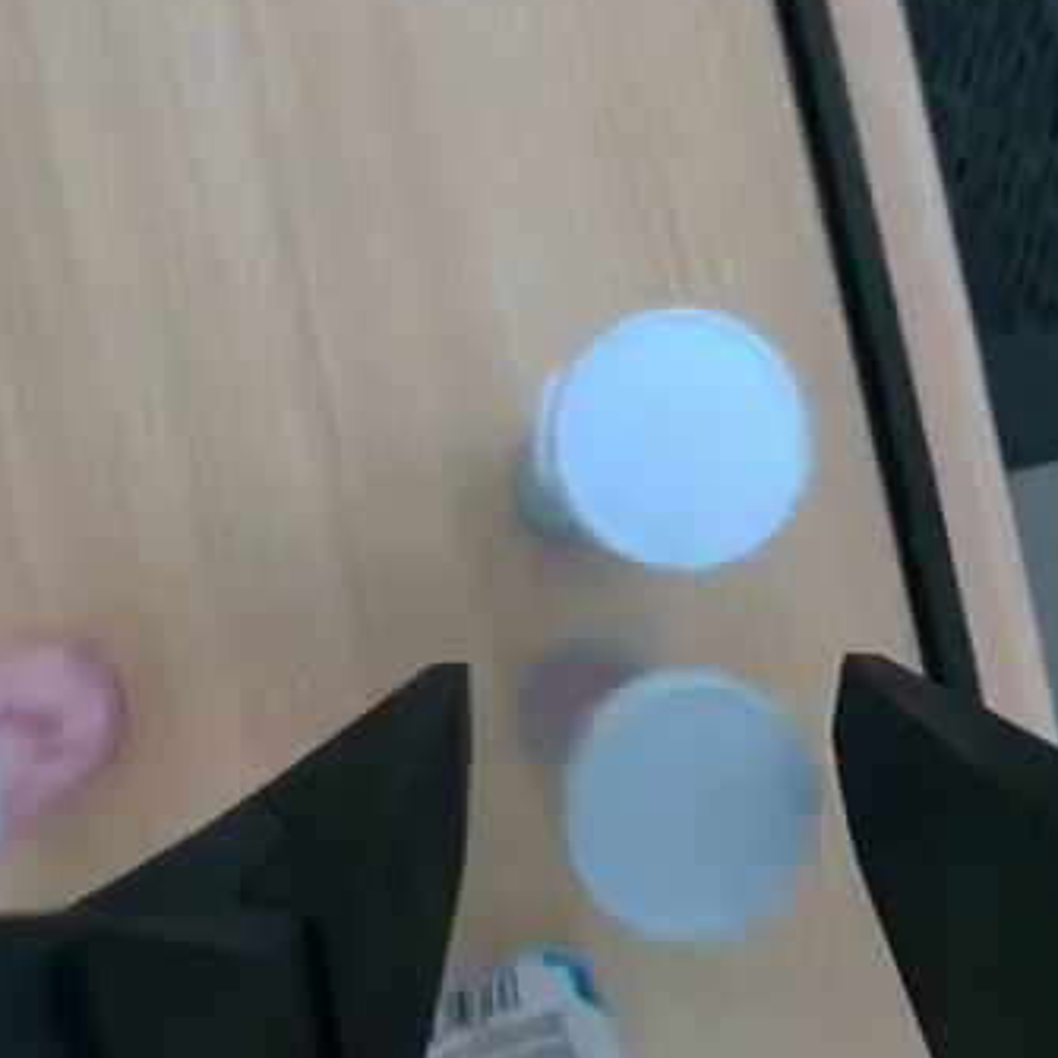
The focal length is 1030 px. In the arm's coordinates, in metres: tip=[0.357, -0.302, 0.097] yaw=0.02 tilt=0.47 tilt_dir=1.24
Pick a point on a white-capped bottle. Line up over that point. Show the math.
White-capped bottle: at (693, 806)
Going straight down, the gripper lands at: (655, 703)
Gap right in the image ≈ 0.001 m
Gap up in the image ≈ -0.009 m
Image right, in the arm's axes = (cos(yaw), sin(yaw)) = (cos(0.02), sin(0.02)) = (1.000, 0.020)
Image up, in the arm's axes = (-sin(yaw), cos(yaw)) = (-0.020, 1.000)
Move = gap right × image right + gap up × image up = 0.001 × (1.000, 0.020) + (-0.009) × (-0.020, 1.000) = (0.001, -0.009) m
Goal = tip + move = (0.357, -0.302) + (0.001, -0.009) = (0.358, -0.311) m
Length of the move = √(0.001² + (-0.009)²) = 0.009 m
Lined up already (within 0.02 m)? 0.009 < 0.02, so yes
